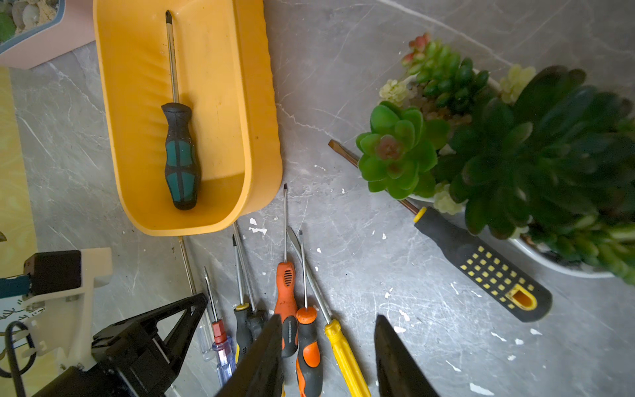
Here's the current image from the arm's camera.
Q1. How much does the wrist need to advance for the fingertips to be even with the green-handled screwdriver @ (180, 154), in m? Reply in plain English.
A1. Projected onto the approach axis, the distance from the fingertips to the green-handled screwdriver @ (180, 154) comes to 0.175 m.

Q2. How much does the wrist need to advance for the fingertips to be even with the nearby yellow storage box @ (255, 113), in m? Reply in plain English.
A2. Projected onto the approach axis, the distance from the fingertips to the nearby yellow storage box @ (255, 113) comes to 0.127 m.

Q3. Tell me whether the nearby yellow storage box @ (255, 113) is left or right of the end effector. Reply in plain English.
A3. In the photo, the nearby yellow storage box @ (255, 113) is found to the left of the gripper.

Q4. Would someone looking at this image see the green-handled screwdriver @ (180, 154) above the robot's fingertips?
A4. Yes.

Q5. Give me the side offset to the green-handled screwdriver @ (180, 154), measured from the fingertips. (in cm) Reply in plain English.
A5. To be in line with the green-handled screwdriver @ (180, 154), the fingertips should slide 15.5 cm to the left.

